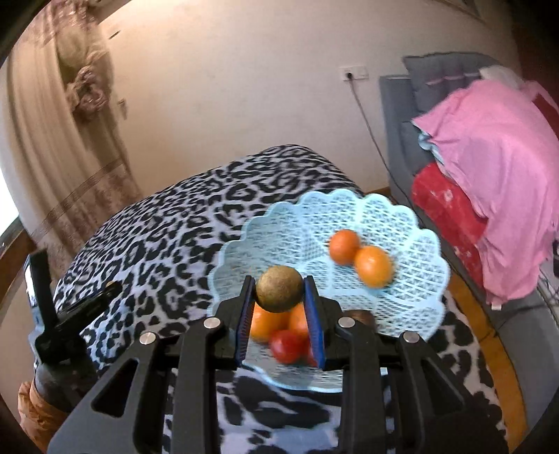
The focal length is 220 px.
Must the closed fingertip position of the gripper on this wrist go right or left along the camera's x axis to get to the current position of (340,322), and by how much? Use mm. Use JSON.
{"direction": "right", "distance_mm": 24}

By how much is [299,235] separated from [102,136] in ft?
4.720

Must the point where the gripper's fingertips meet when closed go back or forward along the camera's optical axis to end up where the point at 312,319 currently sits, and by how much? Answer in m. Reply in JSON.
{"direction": "back", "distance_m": 0.041}

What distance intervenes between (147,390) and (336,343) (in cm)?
6.7

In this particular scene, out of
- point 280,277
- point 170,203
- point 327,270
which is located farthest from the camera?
point 170,203

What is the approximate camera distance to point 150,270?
320 millimetres

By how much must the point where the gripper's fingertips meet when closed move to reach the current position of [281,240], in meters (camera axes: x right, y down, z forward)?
(0.005, -0.023, 0.132)

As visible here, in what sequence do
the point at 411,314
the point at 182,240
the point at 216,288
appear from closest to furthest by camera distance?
1. the point at 411,314
2. the point at 216,288
3. the point at 182,240

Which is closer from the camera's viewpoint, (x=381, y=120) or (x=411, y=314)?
(x=411, y=314)

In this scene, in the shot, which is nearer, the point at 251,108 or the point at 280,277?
the point at 280,277

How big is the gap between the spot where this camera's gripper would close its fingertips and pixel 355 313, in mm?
83

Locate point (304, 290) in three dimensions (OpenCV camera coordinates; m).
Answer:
(0.015, 0.035, 0.118)

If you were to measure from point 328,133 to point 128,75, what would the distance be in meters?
1.328

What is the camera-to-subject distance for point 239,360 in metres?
0.068

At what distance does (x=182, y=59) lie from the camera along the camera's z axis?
0.843 m

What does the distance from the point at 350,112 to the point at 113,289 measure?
1.371 meters

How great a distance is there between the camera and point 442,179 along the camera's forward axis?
0.839 meters

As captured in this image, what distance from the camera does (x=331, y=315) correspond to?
0.279 feet

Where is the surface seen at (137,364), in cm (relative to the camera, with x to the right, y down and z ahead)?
(-4.9, 4.8, 5.2)

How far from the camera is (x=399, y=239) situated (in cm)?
20.5

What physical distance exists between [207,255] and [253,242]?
0.101 meters

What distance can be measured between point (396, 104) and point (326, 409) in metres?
1.403

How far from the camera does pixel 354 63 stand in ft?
3.060

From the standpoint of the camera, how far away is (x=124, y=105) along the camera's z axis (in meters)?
0.923

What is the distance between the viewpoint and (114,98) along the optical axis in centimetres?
87.5

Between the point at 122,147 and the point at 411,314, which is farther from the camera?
the point at 122,147

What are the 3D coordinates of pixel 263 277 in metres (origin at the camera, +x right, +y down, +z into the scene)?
(-0.008, 0.027, 0.117)
